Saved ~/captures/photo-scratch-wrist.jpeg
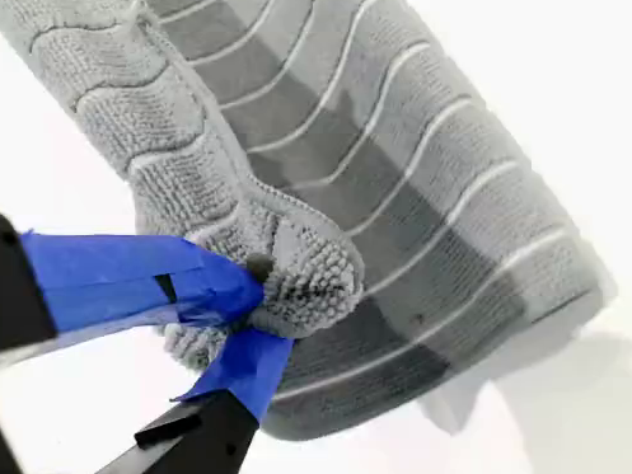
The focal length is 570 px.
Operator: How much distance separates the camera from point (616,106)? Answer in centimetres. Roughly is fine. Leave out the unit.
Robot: 17
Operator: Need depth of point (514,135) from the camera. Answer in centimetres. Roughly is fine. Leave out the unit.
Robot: 19
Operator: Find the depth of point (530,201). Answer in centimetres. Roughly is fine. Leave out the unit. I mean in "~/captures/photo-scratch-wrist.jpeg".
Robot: 18
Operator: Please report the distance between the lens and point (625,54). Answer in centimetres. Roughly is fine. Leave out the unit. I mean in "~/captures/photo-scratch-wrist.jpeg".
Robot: 16
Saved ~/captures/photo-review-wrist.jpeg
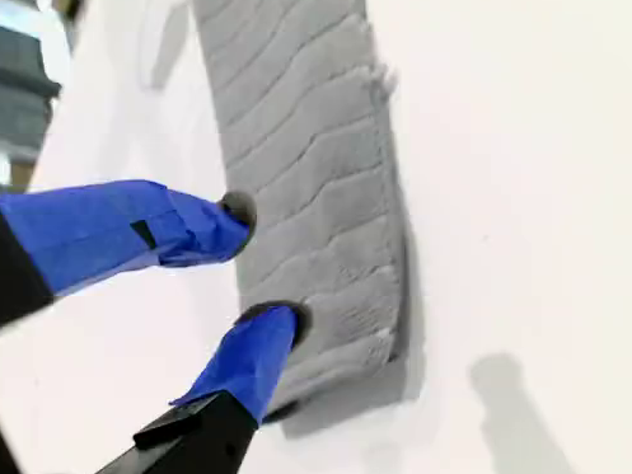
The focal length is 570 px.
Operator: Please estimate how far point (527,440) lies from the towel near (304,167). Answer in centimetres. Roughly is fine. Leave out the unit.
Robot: 16
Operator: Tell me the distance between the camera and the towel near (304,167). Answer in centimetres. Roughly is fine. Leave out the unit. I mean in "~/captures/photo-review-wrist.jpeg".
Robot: 29
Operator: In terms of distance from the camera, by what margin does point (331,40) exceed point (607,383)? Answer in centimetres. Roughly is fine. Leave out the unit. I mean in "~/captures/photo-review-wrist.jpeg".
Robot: 12
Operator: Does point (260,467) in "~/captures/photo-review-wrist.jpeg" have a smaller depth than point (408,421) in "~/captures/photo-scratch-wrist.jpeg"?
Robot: no
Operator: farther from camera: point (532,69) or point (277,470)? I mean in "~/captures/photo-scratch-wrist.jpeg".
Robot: point (277,470)
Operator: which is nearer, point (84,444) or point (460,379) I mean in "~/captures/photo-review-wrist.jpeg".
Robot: point (460,379)
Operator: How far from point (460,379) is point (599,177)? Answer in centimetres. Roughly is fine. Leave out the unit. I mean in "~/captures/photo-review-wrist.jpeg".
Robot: 9
